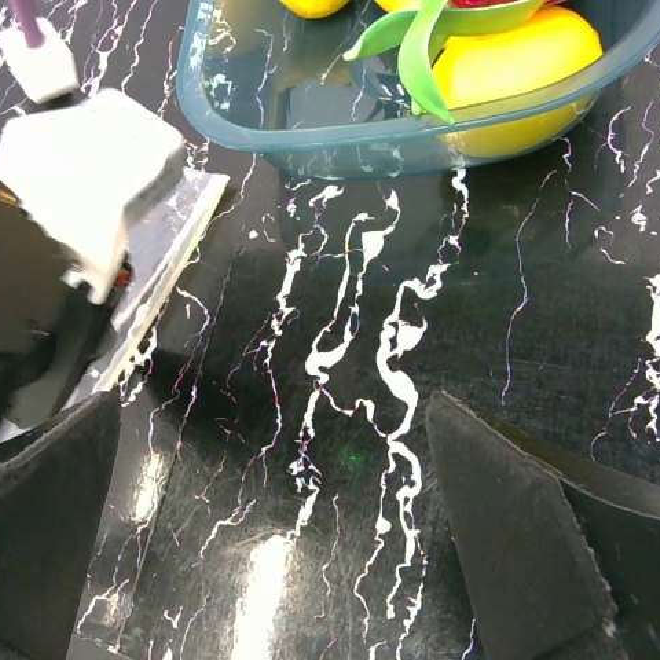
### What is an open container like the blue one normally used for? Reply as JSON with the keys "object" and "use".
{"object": "blue container", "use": "holding and storing items"}

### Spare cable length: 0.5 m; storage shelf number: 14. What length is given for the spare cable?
0.5 m

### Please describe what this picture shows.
Two dark gripper fingers are over a black surface with white marble-like veins, near a translucent blue container holding yellow, green and red items, with a white object at the left.

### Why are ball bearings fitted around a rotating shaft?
They reduce friction and support the shaft so that it can turn smoothly.

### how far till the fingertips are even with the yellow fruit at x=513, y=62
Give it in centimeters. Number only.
16

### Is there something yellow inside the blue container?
Yes, there are yellow items inside it.

